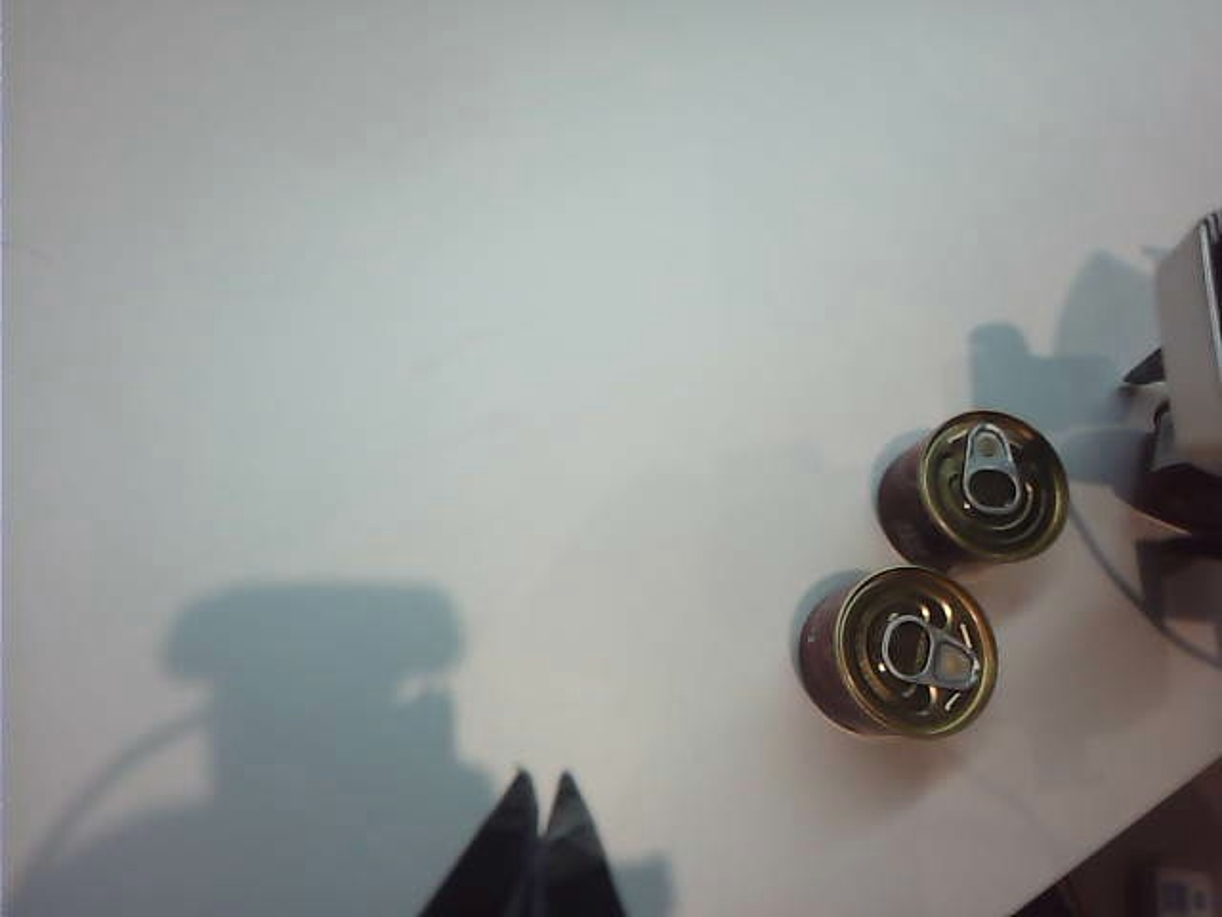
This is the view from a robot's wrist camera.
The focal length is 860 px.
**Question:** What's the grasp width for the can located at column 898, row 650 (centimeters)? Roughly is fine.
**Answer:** 6 cm

